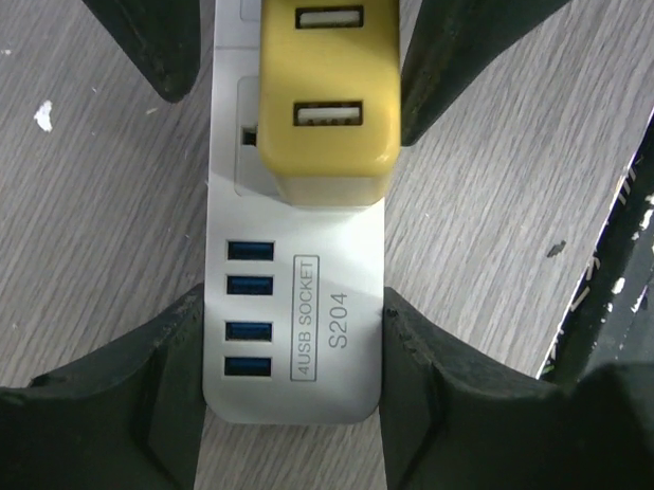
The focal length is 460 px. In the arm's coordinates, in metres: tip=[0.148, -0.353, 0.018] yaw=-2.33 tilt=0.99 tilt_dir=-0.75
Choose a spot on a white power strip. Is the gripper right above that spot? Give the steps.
White power strip: at (295, 291)
Where the gripper would land: (292, 293)
Error right in the picture ≈ 0.002 m
Error up in the picture ≈ 0.001 m
Picture right, in the arm's axes = (cos(yaw), sin(yaw)) = (cos(-2.33), sin(-2.33)) = (-0.688, -0.725)
Picture up, in the arm's axes = (-sin(yaw), cos(yaw)) = (0.725, -0.688)
Move = error right · picture right + error up · picture up = 0.002 · (-0.688, -0.725) + 0.001 · (0.725, -0.688) = (-0.001, -0.002) m
New position = tip + move = (0.148, -0.353) + (-0.001, -0.002) = (0.147, -0.355) m
Length of the move = √((-0.001)² + (-0.002)²) = 0.002 m
Lined up (within 0.02 m)? 0.002 < 0.02, so yes
